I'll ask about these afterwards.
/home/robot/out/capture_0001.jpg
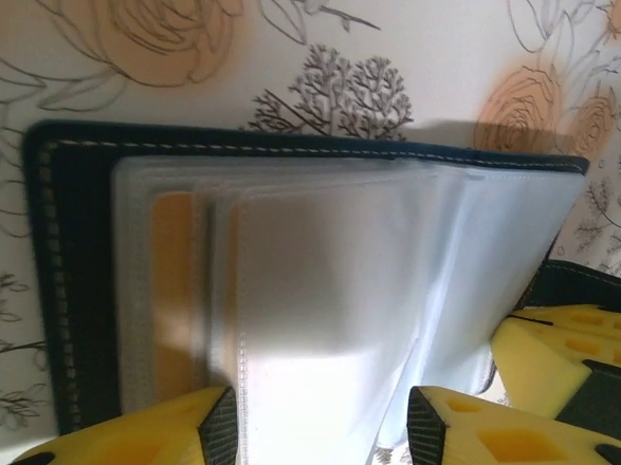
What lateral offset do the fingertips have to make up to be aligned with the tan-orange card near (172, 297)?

left by 31 mm

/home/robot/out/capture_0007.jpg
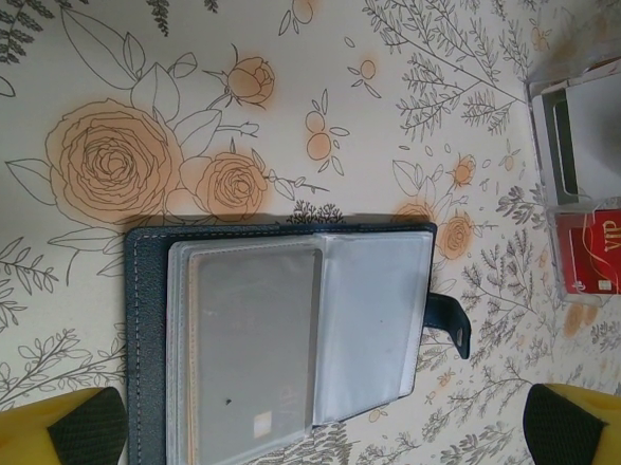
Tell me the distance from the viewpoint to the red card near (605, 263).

approx. 317 mm

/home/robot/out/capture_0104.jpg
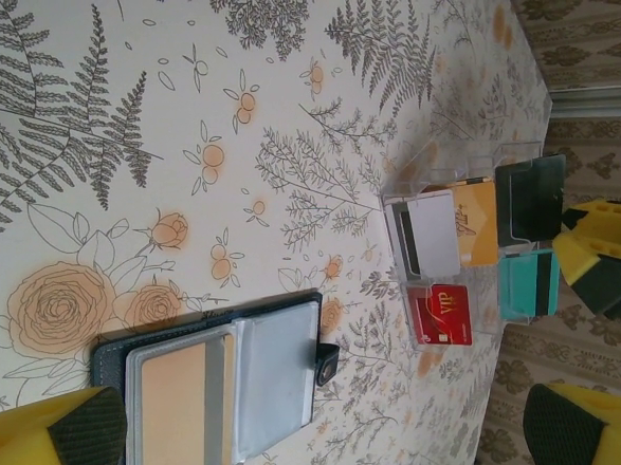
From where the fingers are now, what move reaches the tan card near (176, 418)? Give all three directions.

left by 73 mm / down by 95 mm / forward by 82 mm

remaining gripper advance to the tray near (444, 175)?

approx. 264 mm

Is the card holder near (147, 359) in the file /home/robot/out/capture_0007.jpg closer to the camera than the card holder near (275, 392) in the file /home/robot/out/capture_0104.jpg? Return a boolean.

true

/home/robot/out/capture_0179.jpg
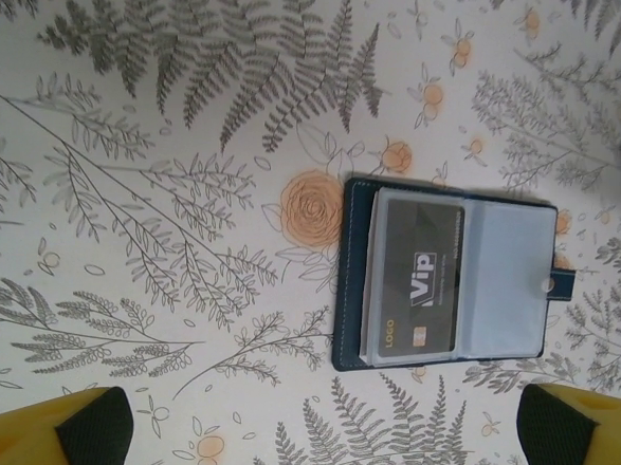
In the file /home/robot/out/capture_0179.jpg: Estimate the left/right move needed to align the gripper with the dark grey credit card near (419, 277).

right by 55 mm

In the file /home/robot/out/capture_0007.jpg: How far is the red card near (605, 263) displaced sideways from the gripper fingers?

right by 223 mm

